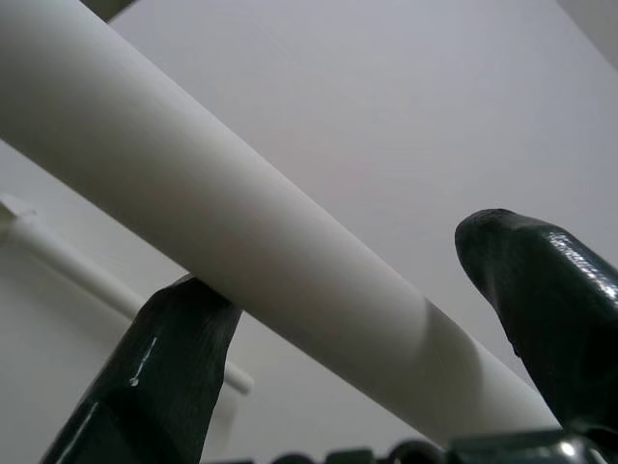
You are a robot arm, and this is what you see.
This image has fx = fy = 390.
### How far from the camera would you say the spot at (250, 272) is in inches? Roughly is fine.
about 3 in

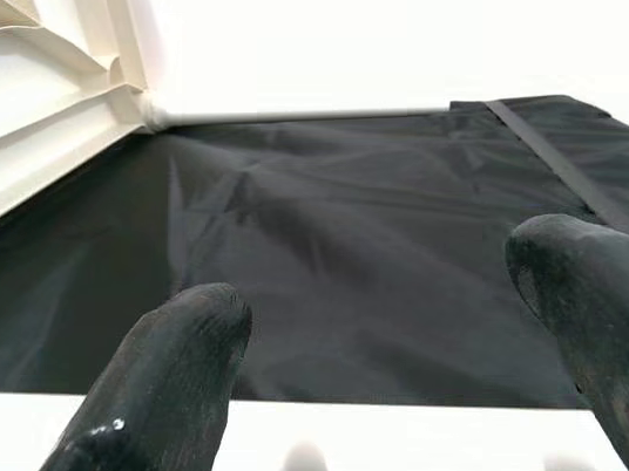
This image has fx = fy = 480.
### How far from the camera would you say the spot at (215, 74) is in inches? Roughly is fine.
about 23 in

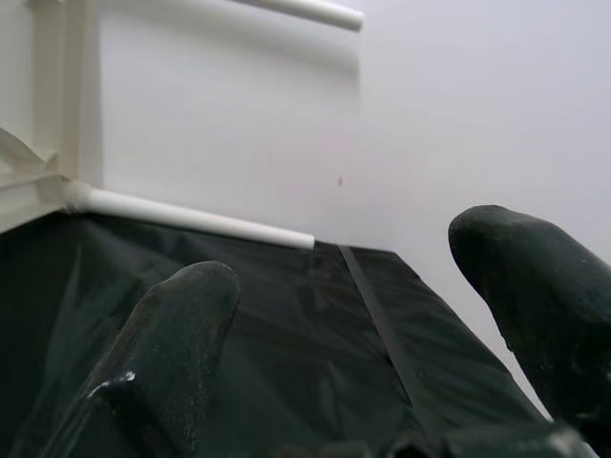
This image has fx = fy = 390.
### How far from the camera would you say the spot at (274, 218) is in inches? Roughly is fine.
about 24 in

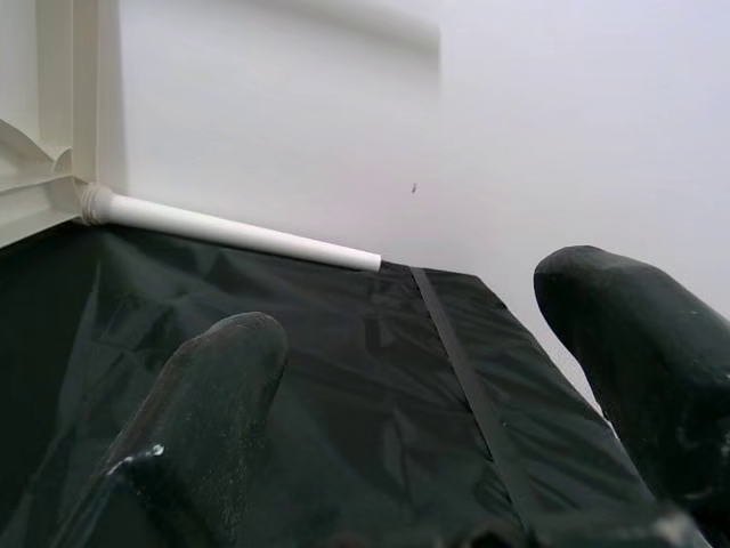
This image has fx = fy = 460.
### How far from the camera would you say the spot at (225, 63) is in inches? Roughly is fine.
about 20 in

